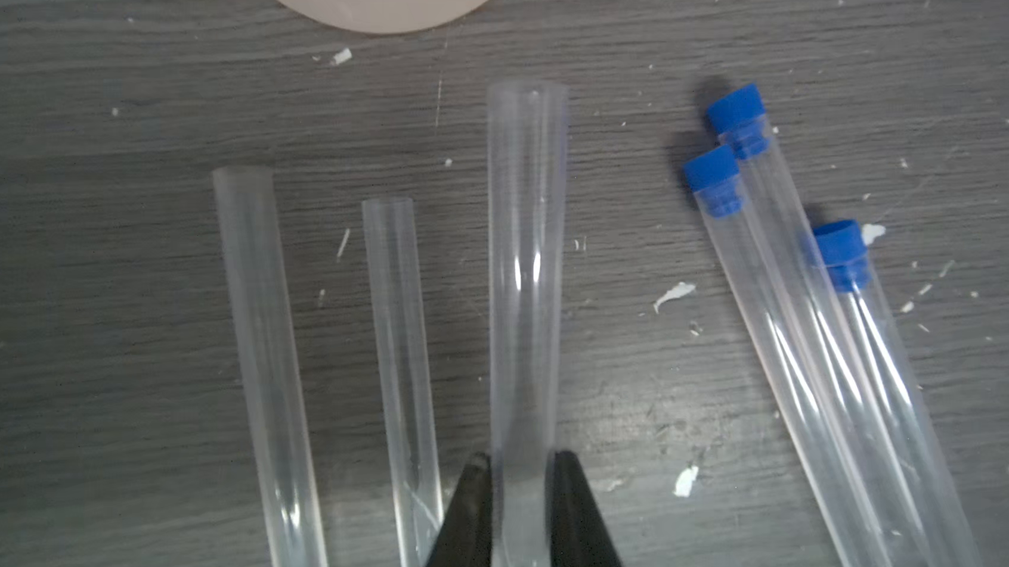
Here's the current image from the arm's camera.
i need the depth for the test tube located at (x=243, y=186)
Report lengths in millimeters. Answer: 128 mm.
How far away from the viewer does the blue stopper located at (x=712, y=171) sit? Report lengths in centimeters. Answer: Its depth is about 12.8 cm.
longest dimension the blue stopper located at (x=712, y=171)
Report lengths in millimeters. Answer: I'd guess 20 mm.
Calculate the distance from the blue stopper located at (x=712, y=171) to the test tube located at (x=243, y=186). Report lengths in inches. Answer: It's about 5.9 in.
